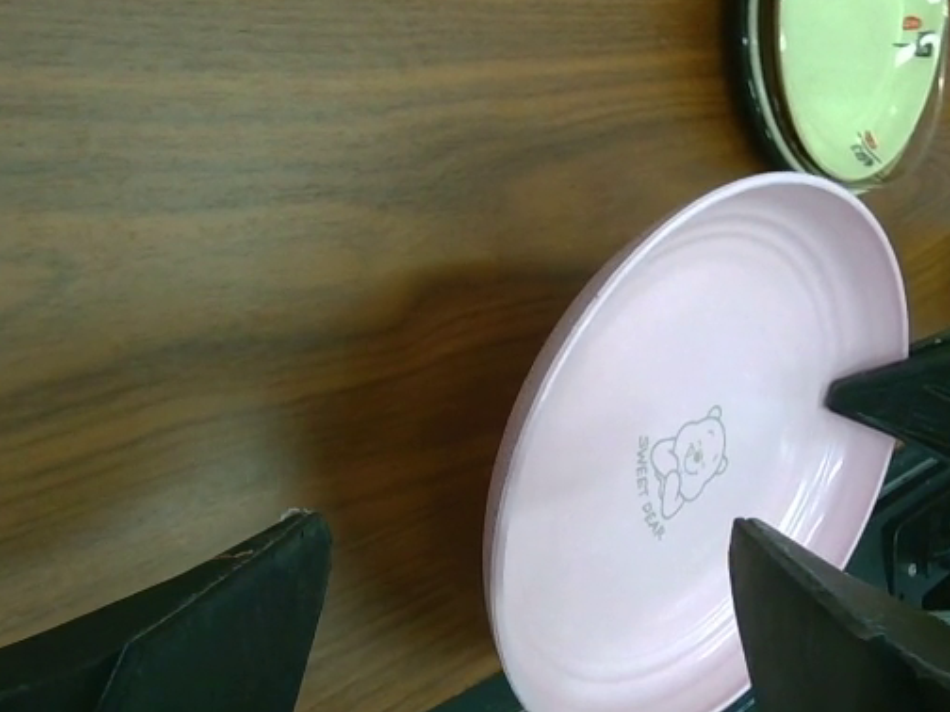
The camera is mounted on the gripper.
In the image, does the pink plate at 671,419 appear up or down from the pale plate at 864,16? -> down
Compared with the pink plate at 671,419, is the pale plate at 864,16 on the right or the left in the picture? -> right
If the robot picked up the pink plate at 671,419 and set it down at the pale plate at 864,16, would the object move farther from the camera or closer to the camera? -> farther
